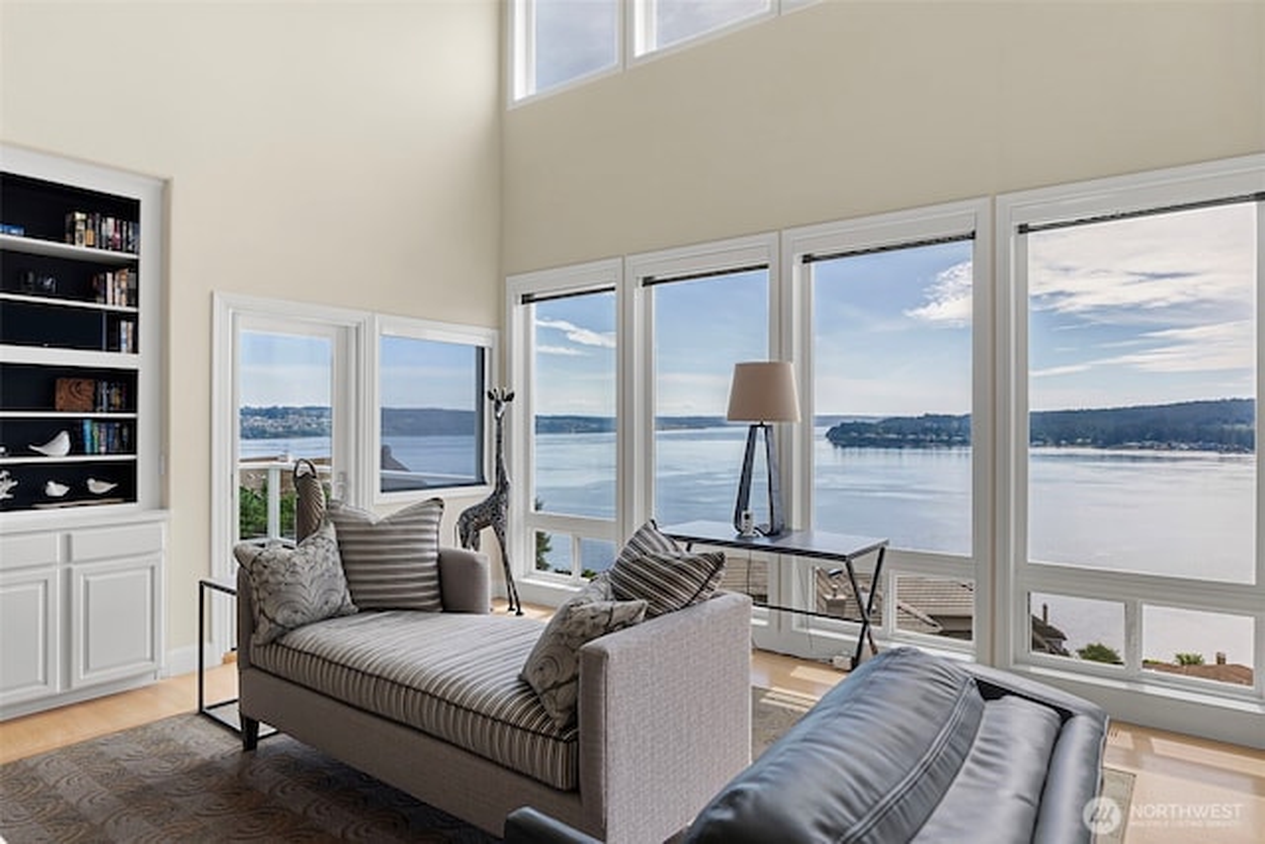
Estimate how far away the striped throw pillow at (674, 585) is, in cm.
246.1
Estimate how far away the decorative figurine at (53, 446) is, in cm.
379.7
